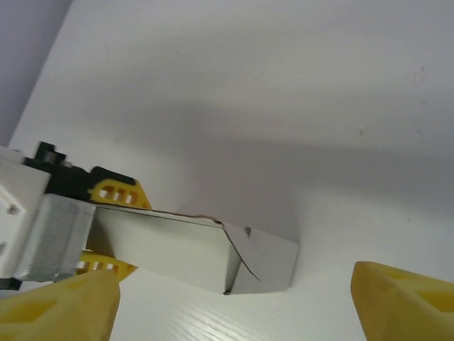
By how much, and which way, is the box near column 192, row 249 off to the side of the gripper, in cm? No need to be exact. Just the number. Use signs: + is right.
-2
